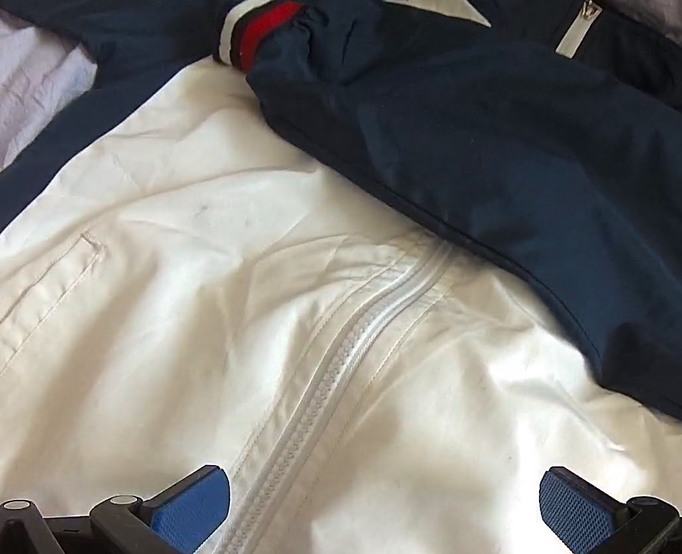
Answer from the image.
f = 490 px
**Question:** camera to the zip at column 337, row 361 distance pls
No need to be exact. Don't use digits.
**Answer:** one hundred seventy-five millimetres

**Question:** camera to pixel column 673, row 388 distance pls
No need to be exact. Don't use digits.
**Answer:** one hundred eighty-five millimetres

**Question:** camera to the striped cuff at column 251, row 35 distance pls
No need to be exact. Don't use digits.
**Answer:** two hundred sixty-four millimetres

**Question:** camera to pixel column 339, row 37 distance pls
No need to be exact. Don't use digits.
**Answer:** two hundred sixty-four millimetres

